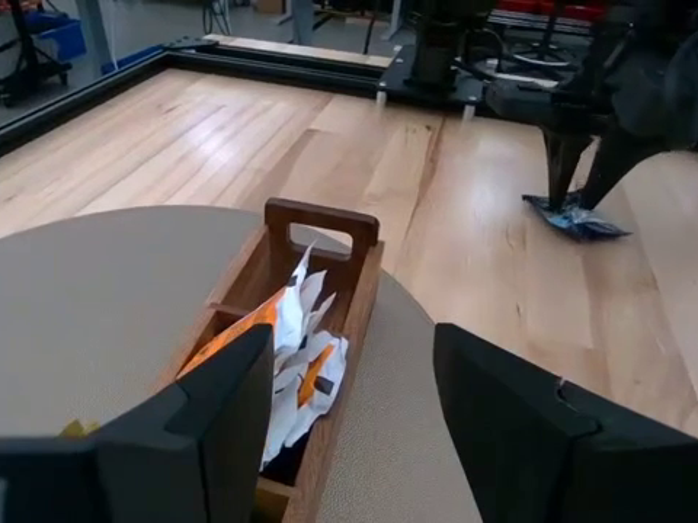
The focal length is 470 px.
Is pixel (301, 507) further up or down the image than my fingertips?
down

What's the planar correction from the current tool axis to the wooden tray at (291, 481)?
18 mm left, 79 mm down

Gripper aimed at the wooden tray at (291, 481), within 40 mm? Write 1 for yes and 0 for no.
0

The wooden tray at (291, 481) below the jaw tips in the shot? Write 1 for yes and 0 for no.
1

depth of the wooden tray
174 mm

